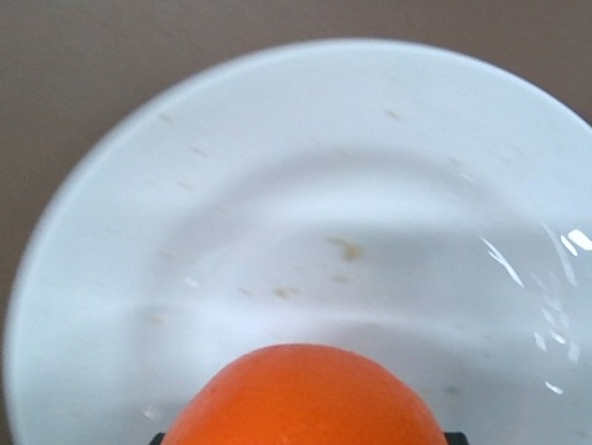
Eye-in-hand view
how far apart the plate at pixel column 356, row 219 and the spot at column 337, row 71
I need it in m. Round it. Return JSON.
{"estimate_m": 0.05}
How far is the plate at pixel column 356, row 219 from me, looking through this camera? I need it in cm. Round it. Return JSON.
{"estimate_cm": 20}
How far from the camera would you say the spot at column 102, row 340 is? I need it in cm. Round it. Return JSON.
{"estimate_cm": 20}
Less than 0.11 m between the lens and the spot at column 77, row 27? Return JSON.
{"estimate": false}
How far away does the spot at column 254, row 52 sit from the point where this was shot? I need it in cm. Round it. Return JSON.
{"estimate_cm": 20}
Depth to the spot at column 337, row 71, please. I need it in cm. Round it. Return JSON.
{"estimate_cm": 17}
